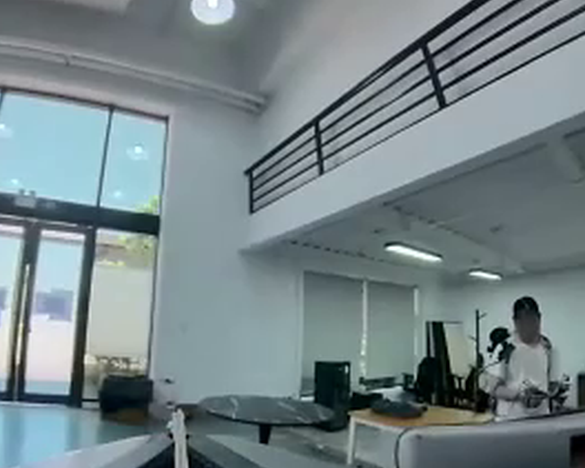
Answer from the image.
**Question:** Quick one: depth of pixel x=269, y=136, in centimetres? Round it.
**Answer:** The camera is separated from pixel x=269, y=136 by 469 centimetres.

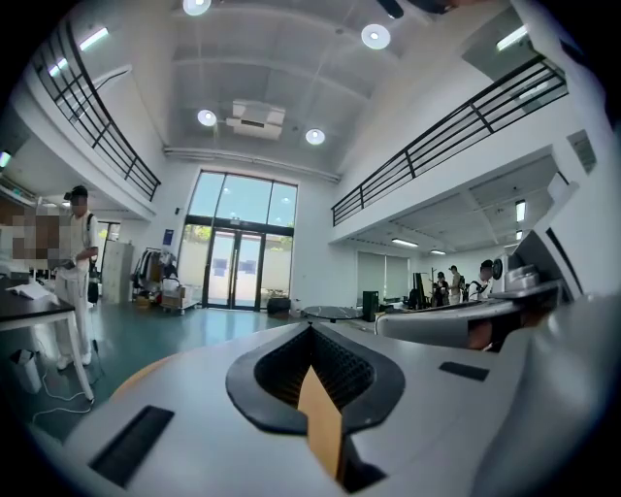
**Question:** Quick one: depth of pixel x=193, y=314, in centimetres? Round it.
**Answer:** The camera is separated from pixel x=193, y=314 by 272 centimetres.

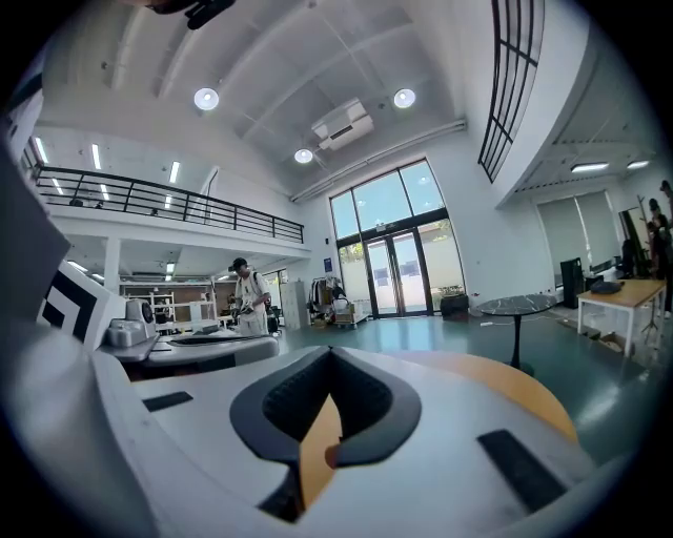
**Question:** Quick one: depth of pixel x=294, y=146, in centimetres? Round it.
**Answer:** The camera is separated from pixel x=294, y=146 by 399 centimetres.

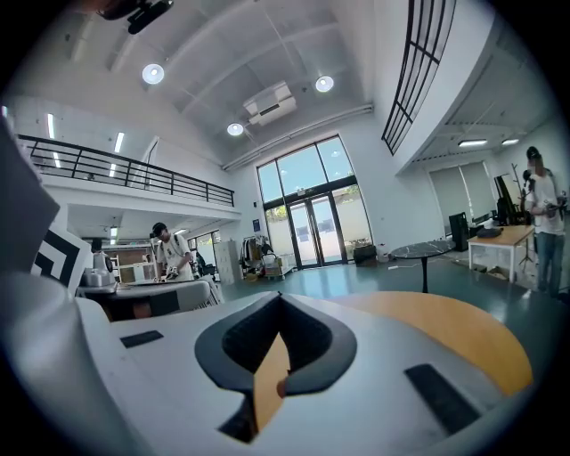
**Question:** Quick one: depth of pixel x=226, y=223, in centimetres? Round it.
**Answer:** The camera is separated from pixel x=226, y=223 by 528 centimetres.

